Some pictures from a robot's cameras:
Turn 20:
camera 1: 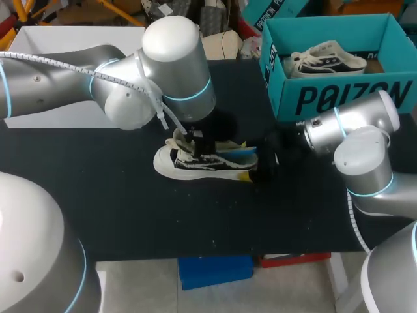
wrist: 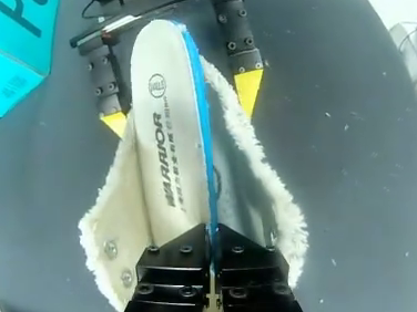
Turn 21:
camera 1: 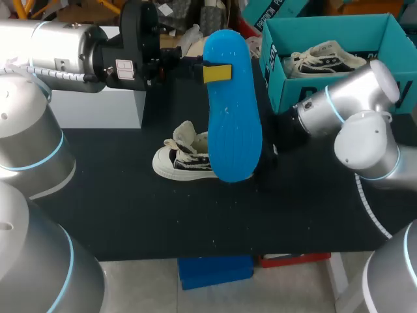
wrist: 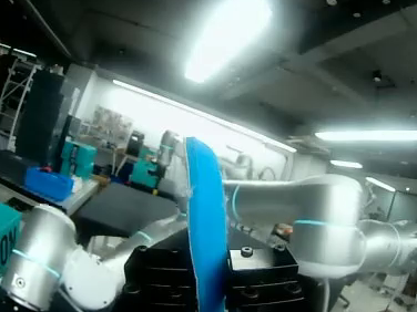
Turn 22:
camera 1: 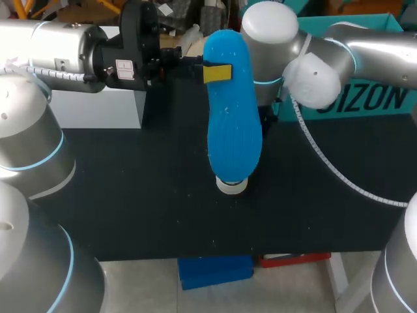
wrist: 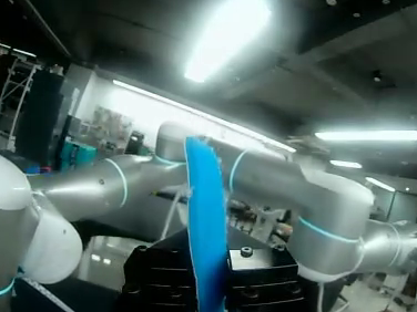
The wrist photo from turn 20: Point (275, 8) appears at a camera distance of 18.5 cm.
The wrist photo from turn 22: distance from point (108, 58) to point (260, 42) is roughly 428.9 cm
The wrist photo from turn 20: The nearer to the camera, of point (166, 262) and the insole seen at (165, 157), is point (166, 262).
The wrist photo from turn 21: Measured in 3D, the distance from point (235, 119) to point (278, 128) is 121.7 cm.
